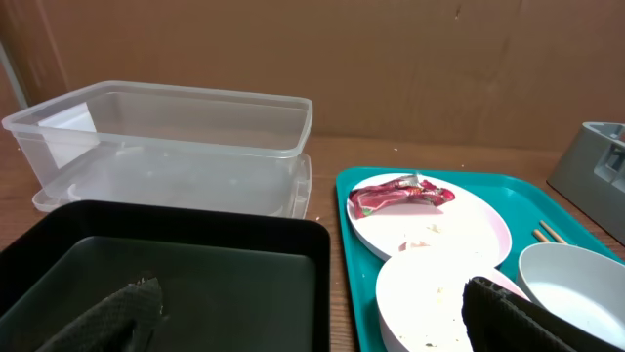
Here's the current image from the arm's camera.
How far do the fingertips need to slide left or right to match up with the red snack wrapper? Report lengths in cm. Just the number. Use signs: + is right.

11.2

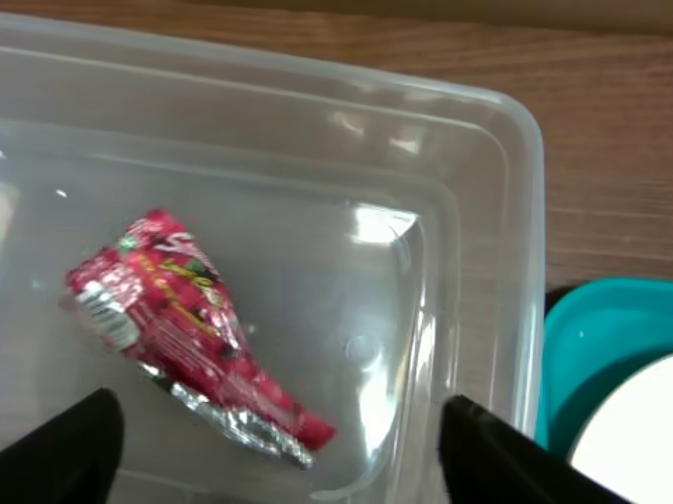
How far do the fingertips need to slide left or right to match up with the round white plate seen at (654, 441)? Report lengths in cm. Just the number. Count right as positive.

18.0

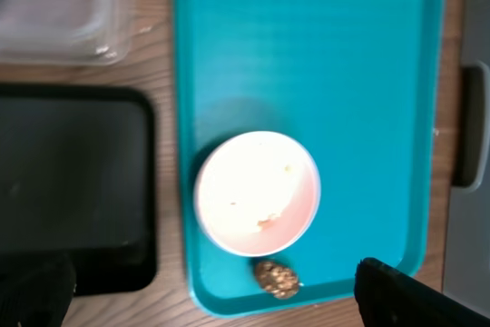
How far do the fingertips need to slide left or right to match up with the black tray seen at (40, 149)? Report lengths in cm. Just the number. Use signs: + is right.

-16.3

